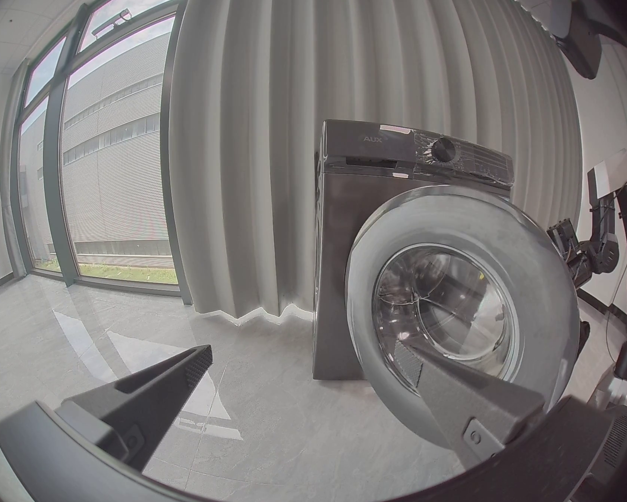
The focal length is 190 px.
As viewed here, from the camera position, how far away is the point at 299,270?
957mm

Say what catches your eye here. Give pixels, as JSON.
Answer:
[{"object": "window", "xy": [112, 172]}]

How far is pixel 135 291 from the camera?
108.4cm

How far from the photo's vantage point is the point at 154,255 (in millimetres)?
1134

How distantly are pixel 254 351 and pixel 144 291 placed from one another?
1.02 metres

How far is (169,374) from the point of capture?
6.0 centimetres

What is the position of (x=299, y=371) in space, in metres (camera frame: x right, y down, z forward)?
(-0.049, 0.486, 0.703)

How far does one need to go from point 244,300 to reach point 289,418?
609 mm

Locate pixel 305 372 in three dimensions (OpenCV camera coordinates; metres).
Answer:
(-0.026, 0.487, 0.701)

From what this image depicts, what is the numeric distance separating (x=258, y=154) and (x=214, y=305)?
0.82 metres

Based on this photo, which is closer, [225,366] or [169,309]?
[225,366]

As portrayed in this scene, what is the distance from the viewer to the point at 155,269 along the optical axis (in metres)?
1.17

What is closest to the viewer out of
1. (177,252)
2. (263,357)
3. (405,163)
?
(405,163)

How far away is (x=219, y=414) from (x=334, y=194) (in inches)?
30.28

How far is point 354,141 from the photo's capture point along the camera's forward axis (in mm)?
394

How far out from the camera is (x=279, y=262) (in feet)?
2.98

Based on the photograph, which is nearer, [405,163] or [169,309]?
[405,163]

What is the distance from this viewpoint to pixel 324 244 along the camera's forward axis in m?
0.48
